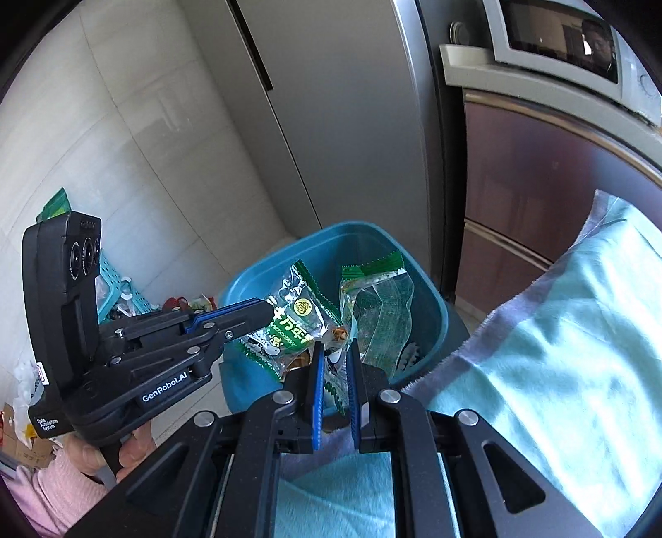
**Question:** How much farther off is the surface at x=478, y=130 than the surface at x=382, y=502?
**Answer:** approx. 11.1 in

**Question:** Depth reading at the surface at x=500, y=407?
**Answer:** approx. 3.5 in

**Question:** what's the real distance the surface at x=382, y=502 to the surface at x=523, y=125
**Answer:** approx. 20.5 in

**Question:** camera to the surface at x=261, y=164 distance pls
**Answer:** approx. 39.0 in

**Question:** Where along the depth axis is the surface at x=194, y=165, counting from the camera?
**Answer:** approx. 35.3 in

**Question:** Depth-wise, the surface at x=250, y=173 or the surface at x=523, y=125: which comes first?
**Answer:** the surface at x=523, y=125

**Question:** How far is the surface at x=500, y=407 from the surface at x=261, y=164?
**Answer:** approx. 45.1 in

